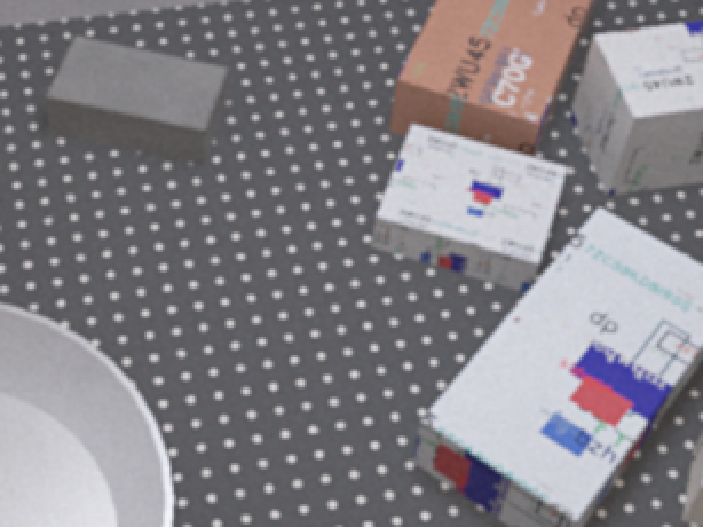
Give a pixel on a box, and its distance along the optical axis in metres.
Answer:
(498, 42), 0.881 metres

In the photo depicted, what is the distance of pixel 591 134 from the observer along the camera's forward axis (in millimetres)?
883

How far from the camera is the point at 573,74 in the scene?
0.935 metres

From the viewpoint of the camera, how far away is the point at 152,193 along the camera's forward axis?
2.777 feet

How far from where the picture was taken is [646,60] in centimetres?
84.9

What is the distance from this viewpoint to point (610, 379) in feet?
2.443

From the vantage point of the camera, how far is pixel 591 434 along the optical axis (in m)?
0.724

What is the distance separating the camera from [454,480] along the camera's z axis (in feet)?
2.423

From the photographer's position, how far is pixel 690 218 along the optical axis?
0.870 meters

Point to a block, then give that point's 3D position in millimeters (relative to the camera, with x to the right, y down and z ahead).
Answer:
[138, 101], at (-123, -93, 843)
